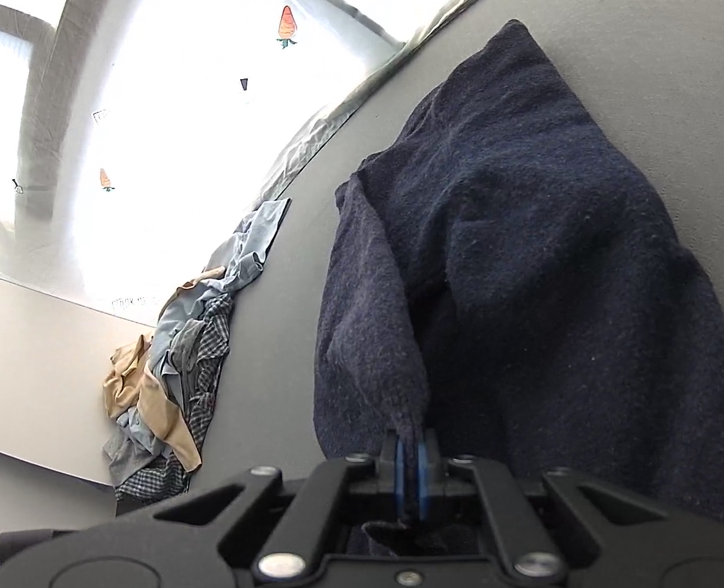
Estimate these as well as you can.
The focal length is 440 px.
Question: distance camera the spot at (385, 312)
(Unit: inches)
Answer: 6.4

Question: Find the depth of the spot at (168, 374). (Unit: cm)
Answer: 66.9

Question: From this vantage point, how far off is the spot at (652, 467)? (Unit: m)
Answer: 0.123

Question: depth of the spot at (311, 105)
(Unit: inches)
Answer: 26.2

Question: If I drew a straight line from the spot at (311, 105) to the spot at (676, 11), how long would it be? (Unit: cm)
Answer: 55.6

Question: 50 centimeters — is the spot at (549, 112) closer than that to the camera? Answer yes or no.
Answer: yes

